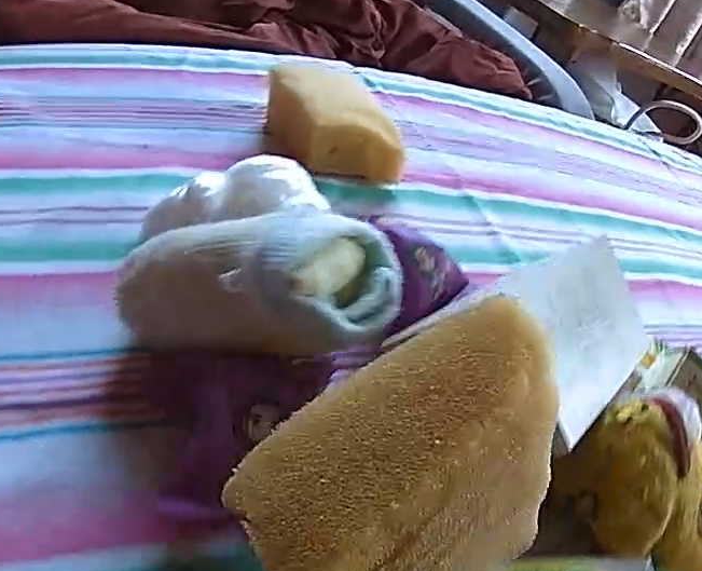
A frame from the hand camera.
* **the spot at pixel (628, 524) depth (from camera) (centimetres):** 19.0
* **closer to viewer the spot at pixel (335, 5) vs the spot at pixel (25, 52):** spot at pixel (25, 52)
* **the spot at pixel (569, 432) distance to camera (centimetres):** 18.4
* **distance the spot at pixel (628, 524) to the spot at pixel (569, 432) (centimetres):** 4.2
* **the spot at pixel (396, 512) depth estimate (centimetres):** 11.3
* **distance from the spot at pixel (396, 512) to the spot at pixel (98, 560) (centimetres):** 8.6
* **distance from camera to the spot at pixel (98, 560) (centimetres):** 14.9
* **the spot at pixel (456, 216) distance from lens (centimetres):** 35.5
